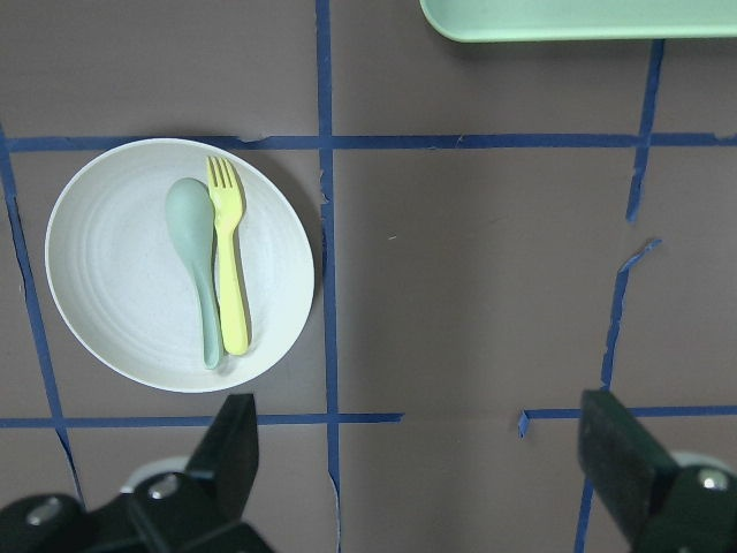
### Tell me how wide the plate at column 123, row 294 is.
Around 20.2 cm

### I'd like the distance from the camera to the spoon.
Around 40.7 cm

